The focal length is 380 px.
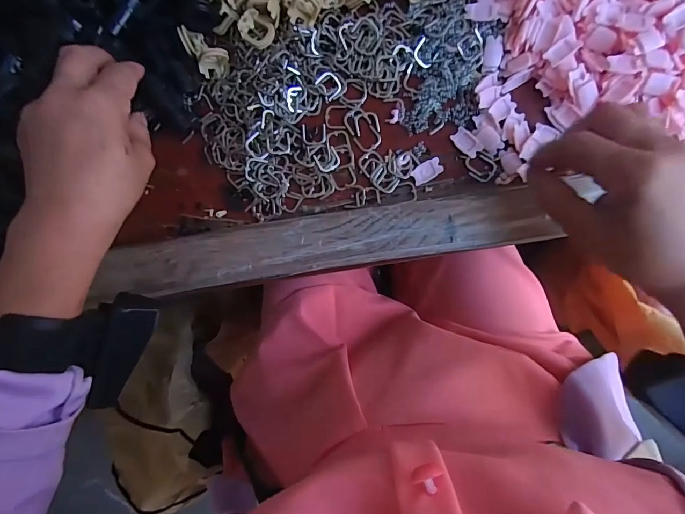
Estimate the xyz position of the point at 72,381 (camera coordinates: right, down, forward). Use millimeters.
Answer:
(-146, 67, 205)

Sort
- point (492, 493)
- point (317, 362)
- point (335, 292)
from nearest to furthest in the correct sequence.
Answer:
point (492, 493), point (317, 362), point (335, 292)

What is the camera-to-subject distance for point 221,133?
0.30 m

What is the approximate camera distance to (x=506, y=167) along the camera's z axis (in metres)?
0.29

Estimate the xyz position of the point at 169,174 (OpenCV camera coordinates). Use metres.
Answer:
(-0.141, -0.067, 0.310)

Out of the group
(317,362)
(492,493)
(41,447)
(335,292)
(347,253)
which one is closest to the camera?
(492,493)

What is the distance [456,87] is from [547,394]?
25.7cm

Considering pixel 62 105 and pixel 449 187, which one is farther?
pixel 449 187

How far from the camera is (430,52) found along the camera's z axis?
293mm

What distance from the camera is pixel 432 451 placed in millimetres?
179

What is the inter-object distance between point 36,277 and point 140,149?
0.10m

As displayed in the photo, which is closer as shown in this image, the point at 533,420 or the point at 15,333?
the point at 15,333

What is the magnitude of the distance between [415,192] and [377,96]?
3.21 inches

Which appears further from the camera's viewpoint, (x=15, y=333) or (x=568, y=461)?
(x=15, y=333)

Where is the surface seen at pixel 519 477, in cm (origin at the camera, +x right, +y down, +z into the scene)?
(7.4, 9.2, 16.0)

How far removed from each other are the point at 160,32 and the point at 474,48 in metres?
0.24

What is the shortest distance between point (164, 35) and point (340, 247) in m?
0.21

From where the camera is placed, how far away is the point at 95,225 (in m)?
0.21

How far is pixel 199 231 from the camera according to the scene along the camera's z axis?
30.2cm

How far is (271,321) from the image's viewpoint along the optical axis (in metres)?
0.42

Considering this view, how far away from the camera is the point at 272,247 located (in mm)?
288

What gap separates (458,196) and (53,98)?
0.26 meters

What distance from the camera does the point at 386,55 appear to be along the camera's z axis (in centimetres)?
29.4
